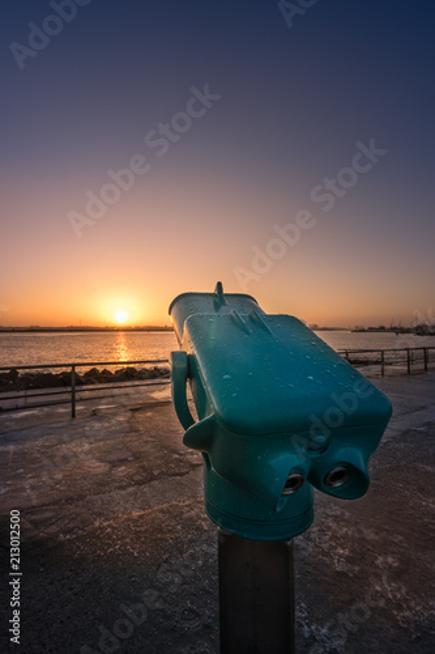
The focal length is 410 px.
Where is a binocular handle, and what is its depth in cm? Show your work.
Location: (180, 387)
Edges: (178, 351), (186, 429)
Size in pixels = √((186 − 178)² + (429 − 351)²) = 78 px
Actual size ≈ 16.2 cm
Distance from the camera = focal length × actual size ÷ size in pixels = 410 × 16.2 ÷ 78 = 85.2 cm
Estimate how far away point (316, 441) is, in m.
0.68
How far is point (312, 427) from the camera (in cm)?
67.3
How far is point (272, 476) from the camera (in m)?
0.65
